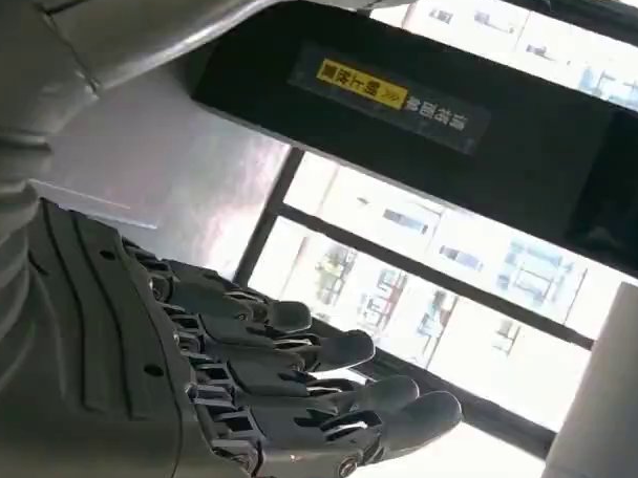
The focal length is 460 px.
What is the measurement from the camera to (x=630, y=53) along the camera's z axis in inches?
88.39

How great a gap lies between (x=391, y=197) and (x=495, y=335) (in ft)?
3.206

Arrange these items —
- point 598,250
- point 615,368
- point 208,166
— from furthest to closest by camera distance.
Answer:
point 615,368, point 208,166, point 598,250

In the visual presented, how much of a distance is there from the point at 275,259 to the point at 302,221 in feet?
0.911

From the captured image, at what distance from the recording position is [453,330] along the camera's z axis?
247.8 centimetres

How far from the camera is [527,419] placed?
2.298m

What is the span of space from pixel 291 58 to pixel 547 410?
247.7 centimetres

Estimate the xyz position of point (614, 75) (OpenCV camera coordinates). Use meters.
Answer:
(1.559, -0.863, 2.275)

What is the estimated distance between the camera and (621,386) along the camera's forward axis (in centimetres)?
189.3

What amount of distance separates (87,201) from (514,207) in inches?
14.65

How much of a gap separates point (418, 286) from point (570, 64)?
1.473 meters

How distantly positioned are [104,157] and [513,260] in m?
2.450

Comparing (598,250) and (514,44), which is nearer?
(598,250)

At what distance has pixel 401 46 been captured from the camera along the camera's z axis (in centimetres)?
42.1

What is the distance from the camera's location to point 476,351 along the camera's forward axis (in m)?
2.433

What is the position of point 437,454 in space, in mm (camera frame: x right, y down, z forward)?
(635, 1158, 2382)

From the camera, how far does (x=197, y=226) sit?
64.0 cm

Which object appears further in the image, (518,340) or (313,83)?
(518,340)

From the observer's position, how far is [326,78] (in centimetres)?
43.4

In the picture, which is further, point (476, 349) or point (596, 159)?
point (476, 349)

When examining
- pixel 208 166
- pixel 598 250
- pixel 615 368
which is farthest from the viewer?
pixel 615 368

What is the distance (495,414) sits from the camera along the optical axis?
2305mm

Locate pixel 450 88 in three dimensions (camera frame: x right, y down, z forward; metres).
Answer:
(0.121, -0.138, 0.408)
